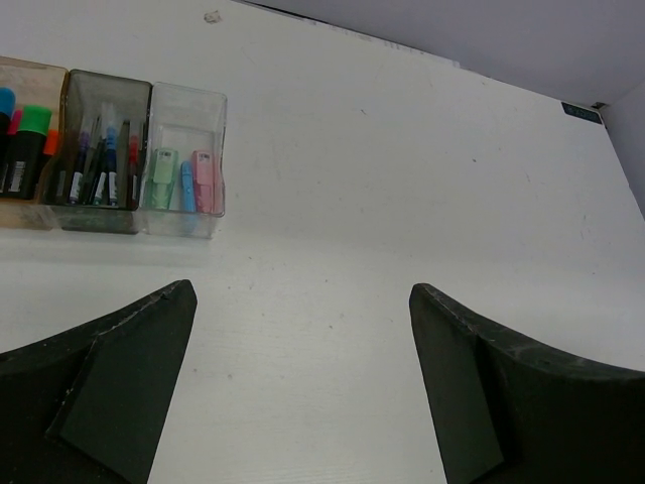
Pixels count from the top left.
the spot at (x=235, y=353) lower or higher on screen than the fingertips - lower
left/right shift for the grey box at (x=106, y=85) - left 22.3 centimeters
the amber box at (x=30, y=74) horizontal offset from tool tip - left 28.9 centimeters
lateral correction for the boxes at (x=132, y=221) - left 17.8 centimeters
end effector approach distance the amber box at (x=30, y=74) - 30.7 centimeters
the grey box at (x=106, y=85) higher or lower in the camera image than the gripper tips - higher
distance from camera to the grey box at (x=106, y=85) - 42.4 centimeters
